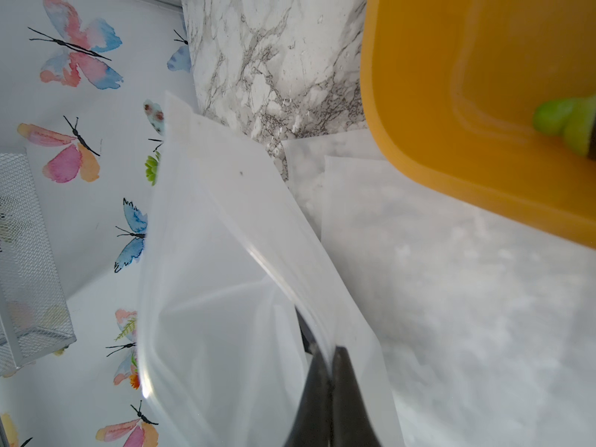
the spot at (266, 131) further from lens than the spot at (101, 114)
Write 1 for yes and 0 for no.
0
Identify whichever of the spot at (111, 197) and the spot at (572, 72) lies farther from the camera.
The spot at (111, 197).
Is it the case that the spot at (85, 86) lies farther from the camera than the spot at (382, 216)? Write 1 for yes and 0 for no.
1
